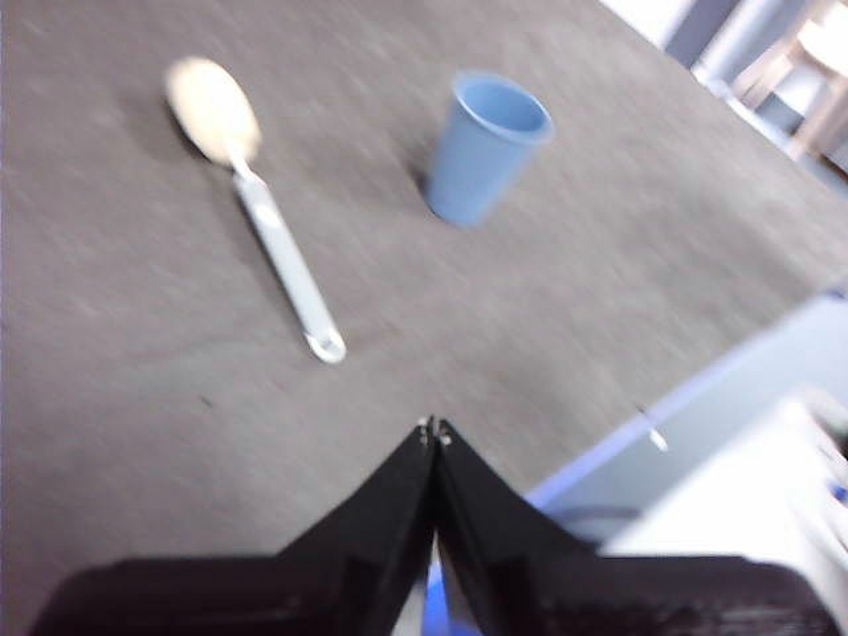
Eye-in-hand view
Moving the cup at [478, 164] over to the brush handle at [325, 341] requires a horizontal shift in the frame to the left.
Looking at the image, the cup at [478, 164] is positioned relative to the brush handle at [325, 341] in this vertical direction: up.
